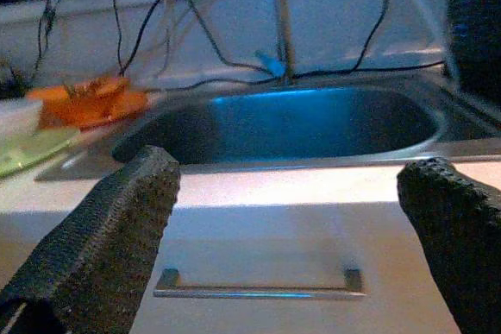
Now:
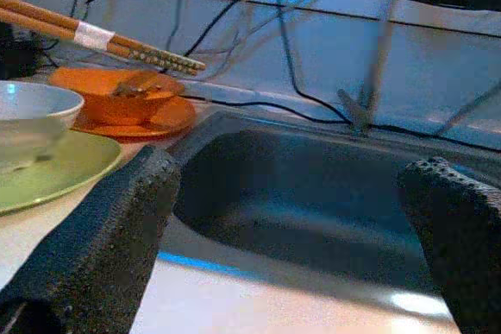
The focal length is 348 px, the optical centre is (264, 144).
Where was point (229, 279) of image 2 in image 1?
hidden
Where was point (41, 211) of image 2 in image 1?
[22, 174]
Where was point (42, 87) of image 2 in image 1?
[14, 101]
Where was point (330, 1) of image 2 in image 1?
out of view
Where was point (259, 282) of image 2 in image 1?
hidden
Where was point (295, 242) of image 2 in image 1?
hidden
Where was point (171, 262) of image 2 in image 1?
hidden
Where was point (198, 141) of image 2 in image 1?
[148, 118]
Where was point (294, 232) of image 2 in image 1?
hidden
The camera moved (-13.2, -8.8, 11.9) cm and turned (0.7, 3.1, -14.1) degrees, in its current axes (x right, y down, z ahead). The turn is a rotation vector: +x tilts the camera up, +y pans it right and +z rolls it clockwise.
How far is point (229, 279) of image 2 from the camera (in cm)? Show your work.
In image 1: hidden, so can't triangulate
Estimated depth ~ 23.8 cm
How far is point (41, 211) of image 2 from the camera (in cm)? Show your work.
In image 1: (22, 174)
Lens distortion: small
Corrected for the turn = (22, 174) rotated by (-0.7, -3.1, 14.1) degrees = (-7, 115)
Parallax in y = 115 - 211 = -96 px
Pixels from centre = 115 - 144 = -29 px
Depth = (focal length * move down - pixels from centre * move ahead) / parallax = (348 * (-8.8) - (-29) * 11.9) / (-96) = (-3062.4 - (-345.1)) / (-96) = -2717.3 / (-96) = 28.3 cm
